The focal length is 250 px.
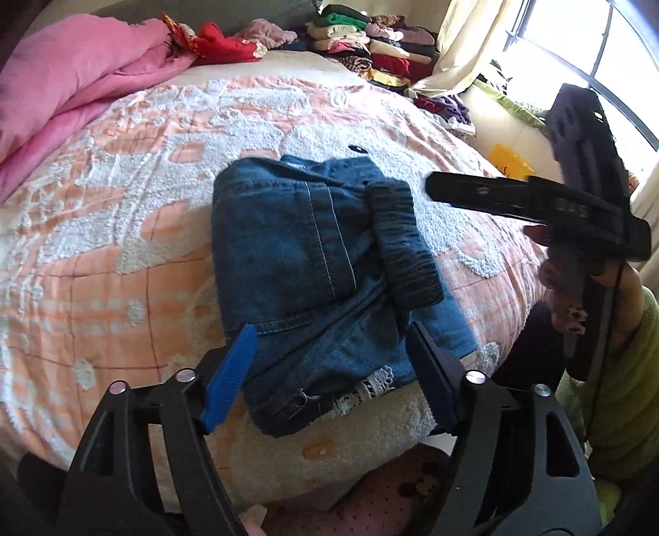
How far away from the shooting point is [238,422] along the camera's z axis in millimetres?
130

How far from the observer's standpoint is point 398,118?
527 millimetres

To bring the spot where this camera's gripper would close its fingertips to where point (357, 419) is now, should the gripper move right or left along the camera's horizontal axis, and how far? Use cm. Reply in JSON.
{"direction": "right", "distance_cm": 2.1}

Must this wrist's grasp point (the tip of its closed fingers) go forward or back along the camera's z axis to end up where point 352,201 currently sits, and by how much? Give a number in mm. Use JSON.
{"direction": "forward", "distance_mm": 40}

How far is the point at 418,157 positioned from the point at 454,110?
4.472 ft

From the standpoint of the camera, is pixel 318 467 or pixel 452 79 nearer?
pixel 318 467

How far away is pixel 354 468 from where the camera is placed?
0.151 m

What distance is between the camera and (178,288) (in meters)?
0.159

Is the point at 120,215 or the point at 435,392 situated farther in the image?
the point at 120,215

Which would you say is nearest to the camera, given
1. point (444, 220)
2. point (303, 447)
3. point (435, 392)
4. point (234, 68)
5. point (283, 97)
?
point (435, 392)

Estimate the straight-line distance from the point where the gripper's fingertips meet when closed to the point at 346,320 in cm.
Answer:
1.1

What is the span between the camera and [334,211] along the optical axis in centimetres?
16.3

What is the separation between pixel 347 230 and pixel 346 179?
0.100 metres

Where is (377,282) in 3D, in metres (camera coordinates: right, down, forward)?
(0.029, 0.011, 0.146)

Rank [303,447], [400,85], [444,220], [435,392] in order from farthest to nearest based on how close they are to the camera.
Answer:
[400,85] → [444,220] → [303,447] → [435,392]

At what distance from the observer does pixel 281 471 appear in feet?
0.422

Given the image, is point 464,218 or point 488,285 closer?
point 488,285

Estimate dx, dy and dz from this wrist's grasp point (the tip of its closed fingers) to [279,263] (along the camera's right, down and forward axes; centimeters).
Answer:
(-2.8, -3.5, 1.6)

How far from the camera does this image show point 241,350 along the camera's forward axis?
0.094 meters

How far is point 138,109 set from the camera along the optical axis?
315 millimetres

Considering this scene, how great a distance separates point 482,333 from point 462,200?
163 millimetres

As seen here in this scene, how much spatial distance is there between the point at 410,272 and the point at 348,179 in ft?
0.450

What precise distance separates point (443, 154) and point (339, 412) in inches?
18.03

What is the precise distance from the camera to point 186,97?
37.2 cm

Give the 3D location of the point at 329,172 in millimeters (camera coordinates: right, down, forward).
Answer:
(1, -89, 239)

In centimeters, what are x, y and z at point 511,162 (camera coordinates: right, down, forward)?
(116.4, -63.9, 119.9)

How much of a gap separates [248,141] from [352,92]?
469mm
